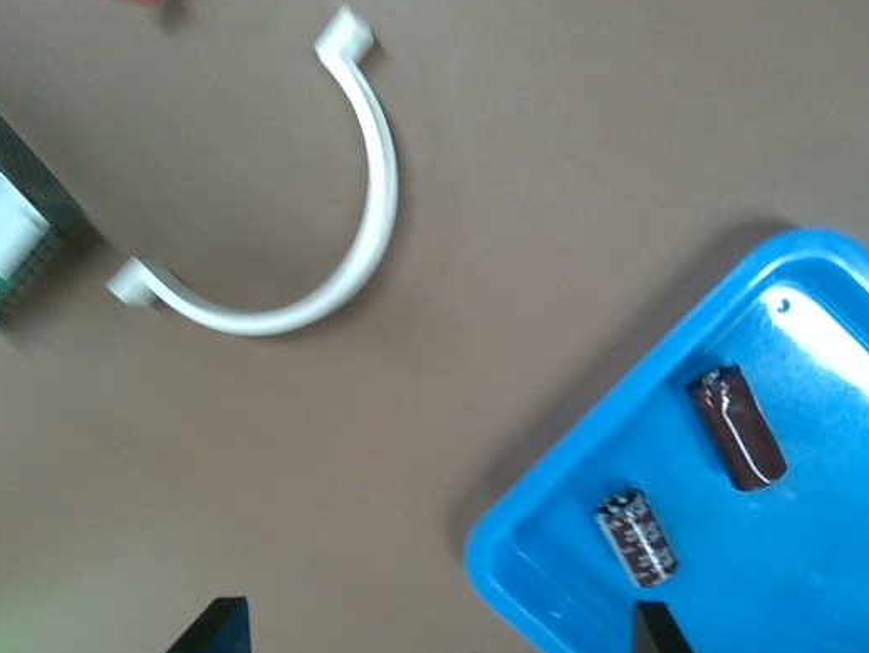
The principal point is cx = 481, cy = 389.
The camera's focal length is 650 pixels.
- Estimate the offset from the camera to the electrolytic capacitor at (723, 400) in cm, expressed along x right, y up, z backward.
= (12.1, -0.5, -32.3)
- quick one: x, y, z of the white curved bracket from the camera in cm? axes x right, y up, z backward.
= (-6.5, 16.9, -31.2)
